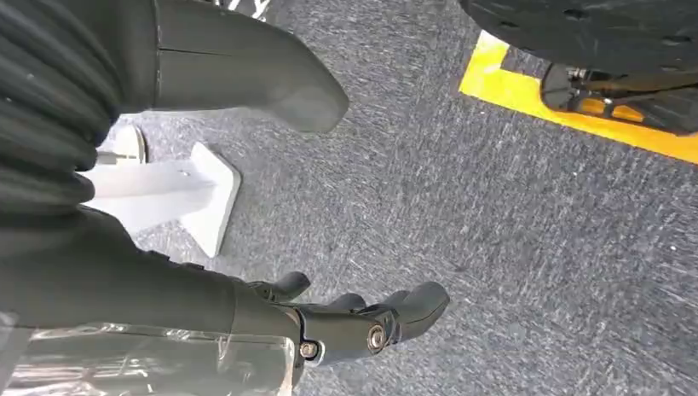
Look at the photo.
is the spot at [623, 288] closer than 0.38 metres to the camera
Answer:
No.
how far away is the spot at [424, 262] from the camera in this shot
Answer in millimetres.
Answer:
793 millimetres.
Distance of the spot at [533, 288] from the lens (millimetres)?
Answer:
660 millimetres.
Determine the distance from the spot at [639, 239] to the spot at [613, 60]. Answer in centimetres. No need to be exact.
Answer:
54 centimetres.
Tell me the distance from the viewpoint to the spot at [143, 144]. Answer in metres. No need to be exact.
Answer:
1.60 metres.
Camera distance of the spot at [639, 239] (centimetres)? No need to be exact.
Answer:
57 centimetres.
